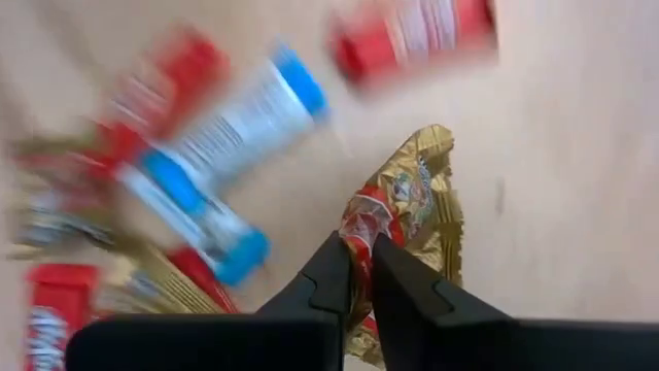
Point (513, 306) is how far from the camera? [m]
0.171
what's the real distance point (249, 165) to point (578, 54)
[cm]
17.9
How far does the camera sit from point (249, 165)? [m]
0.176
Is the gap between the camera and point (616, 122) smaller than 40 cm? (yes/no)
yes
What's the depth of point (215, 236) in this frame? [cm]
16.9
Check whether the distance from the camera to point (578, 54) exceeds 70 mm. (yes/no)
yes
